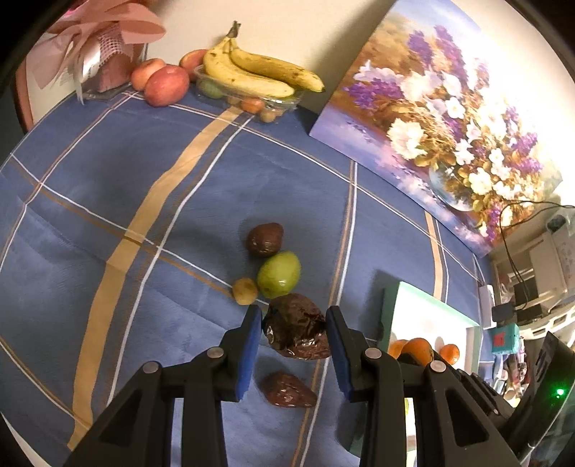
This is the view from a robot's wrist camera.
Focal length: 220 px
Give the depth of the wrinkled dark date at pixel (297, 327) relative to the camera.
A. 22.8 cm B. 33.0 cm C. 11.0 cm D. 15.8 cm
C
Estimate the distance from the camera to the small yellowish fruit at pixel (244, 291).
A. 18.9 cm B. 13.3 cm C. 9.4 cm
A
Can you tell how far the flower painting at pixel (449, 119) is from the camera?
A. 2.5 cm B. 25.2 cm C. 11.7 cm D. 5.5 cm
B
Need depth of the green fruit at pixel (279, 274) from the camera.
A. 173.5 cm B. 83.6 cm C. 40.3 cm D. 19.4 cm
D
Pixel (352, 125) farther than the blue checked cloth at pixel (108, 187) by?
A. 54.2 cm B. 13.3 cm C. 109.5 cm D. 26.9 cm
B
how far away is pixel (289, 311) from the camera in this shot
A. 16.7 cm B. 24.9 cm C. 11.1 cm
C
